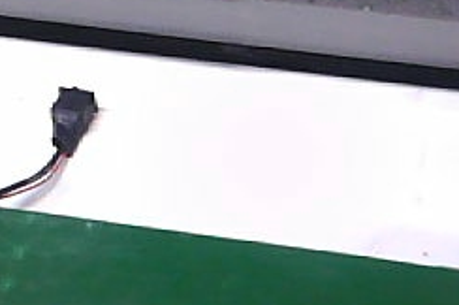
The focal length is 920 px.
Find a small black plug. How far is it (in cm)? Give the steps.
Position in the image: (74, 108)
Opposite edges: (55, 146), (83, 90)
Span in the image = sqrt((83 - 55)^2 + (146 - 90)^2) = 63 px
Real span ≈ 3.6 cm
Depth = focal length * real span / span in the image = 920 * 3.6 / 63 = 52.6 cm
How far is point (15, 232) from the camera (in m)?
0.371
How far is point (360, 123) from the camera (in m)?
0.504
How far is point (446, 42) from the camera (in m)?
0.504
